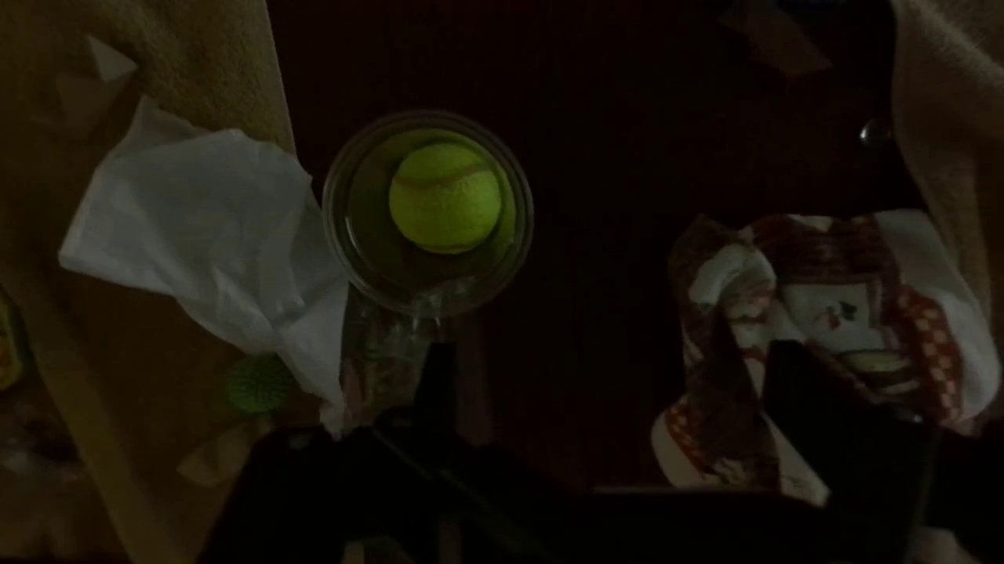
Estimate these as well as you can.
The breadth of the yellow-green tennis ball near [444, 185] is about 5.5 cm.
From the viewpoint of this photo, the yellow-green tennis ball near [444, 185] is 27.3 cm away.
